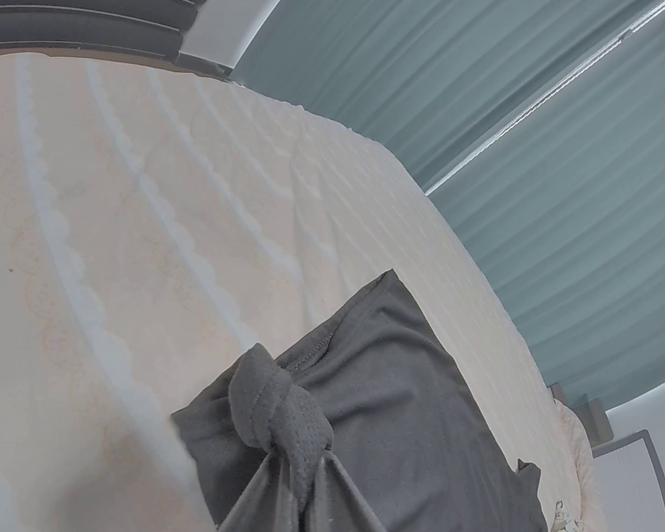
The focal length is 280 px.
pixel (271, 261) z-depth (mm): 226
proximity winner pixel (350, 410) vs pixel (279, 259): pixel (350, 410)
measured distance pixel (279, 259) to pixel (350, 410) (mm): 135
